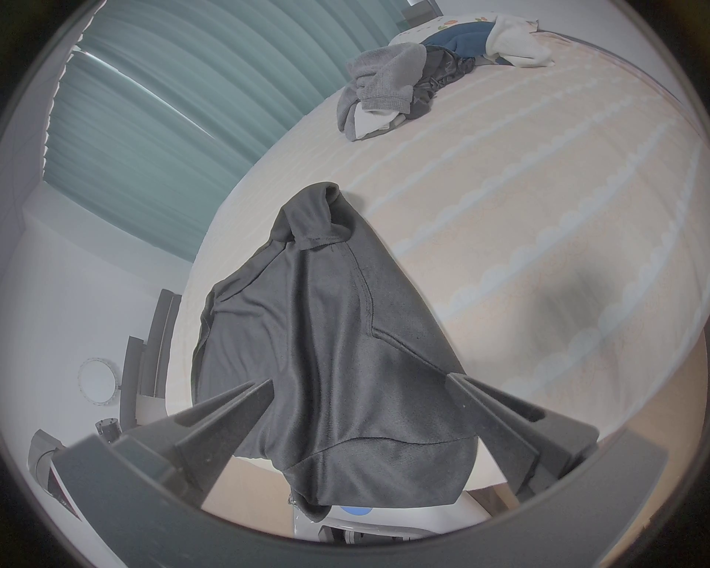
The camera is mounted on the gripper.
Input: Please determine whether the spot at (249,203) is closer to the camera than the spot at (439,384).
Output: no
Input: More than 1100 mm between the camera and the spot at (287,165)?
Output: no
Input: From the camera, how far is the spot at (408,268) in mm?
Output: 173 mm
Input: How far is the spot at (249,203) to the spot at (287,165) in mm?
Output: 214 mm
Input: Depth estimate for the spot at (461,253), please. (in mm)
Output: 148 mm
